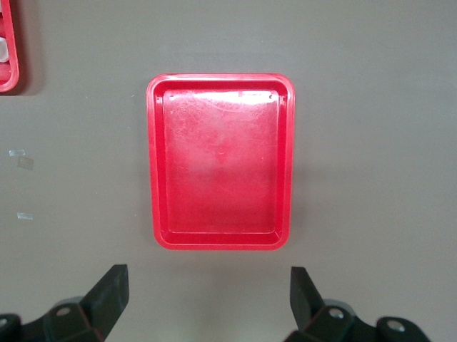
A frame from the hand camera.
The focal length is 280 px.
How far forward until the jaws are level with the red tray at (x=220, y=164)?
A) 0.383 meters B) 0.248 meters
A
